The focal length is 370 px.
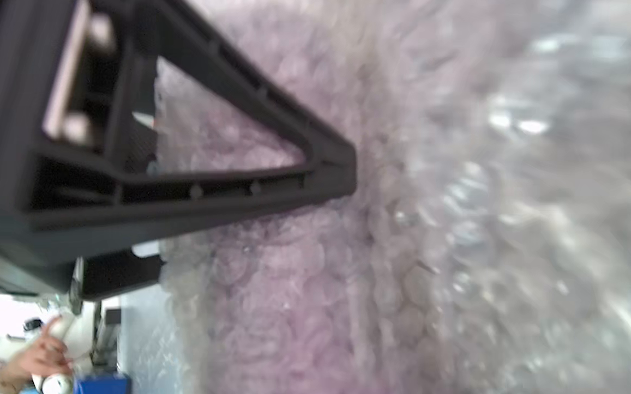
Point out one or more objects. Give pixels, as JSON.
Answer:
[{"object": "dark purple wine bottle", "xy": [288, 382]}]

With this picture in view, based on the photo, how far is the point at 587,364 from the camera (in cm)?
7.4

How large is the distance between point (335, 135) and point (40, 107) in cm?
7.1

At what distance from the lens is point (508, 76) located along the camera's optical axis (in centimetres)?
9.5

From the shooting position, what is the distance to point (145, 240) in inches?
3.31

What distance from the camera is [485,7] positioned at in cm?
10.1

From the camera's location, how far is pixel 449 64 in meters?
0.109

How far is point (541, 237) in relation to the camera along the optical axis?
84 mm

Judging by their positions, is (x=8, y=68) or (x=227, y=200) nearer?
(x=8, y=68)

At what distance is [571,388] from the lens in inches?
2.96

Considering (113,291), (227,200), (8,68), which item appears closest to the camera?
(8,68)

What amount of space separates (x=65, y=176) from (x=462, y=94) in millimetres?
98

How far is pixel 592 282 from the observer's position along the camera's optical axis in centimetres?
7.5

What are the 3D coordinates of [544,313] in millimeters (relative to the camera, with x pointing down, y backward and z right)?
(25, -82, 51)

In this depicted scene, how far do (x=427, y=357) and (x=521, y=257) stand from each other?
0.127 ft

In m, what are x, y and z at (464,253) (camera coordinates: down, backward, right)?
(0.015, -0.099, 0.040)

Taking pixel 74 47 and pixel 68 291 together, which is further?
pixel 68 291

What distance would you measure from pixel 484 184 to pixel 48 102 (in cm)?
9.9
